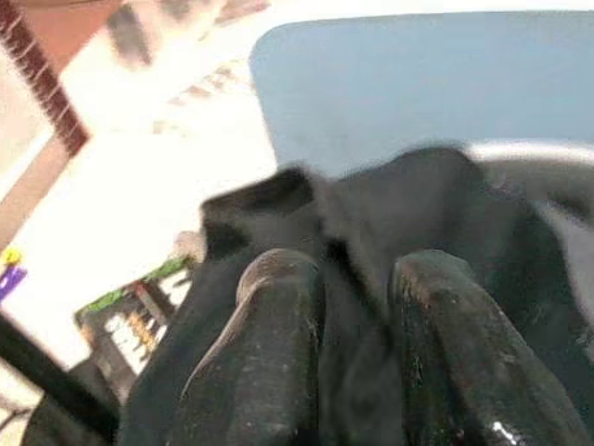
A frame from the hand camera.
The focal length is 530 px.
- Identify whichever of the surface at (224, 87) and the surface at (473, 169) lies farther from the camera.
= surface at (224, 87)
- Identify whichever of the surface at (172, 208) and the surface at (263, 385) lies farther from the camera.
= surface at (172, 208)
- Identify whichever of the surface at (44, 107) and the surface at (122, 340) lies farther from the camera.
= surface at (44, 107)
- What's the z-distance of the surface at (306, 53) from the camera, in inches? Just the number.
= 13.7
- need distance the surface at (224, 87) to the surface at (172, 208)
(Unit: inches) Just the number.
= 14.5
